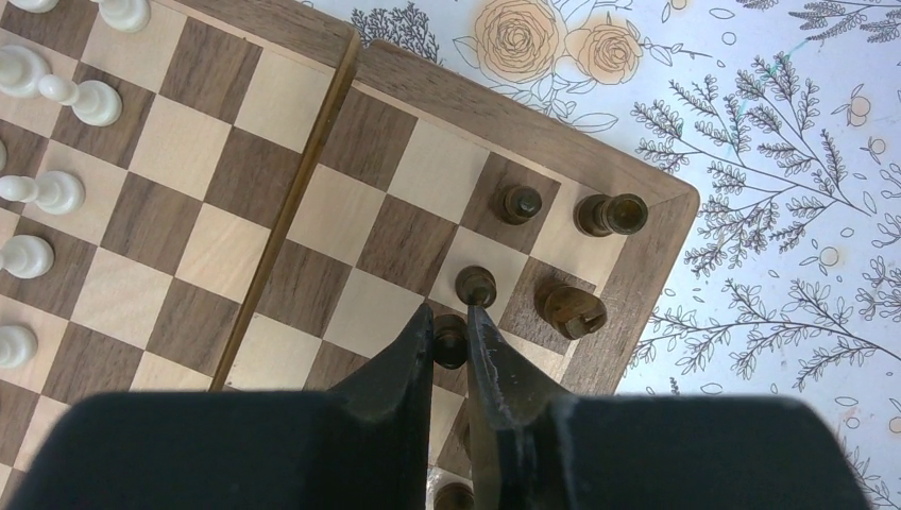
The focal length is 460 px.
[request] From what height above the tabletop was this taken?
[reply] 20.3 centimetres
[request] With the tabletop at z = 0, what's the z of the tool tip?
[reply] 5.5 centimetres
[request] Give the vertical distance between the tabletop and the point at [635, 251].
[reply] 2.5 centimetres
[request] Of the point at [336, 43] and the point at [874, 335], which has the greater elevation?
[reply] the point at [336, 43]
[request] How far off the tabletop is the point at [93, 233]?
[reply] 2.6 centimetres
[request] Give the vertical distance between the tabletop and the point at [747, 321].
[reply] 0.0 centimetres
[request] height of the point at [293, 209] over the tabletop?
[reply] 2.6 centimetres
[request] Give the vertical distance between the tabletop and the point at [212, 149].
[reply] 2.6 centimetres
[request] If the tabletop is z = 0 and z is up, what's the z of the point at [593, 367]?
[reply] 2.5 centimetres
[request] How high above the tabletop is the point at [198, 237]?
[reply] 2.6 centimetres
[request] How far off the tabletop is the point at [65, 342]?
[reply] 2.6 centimetres
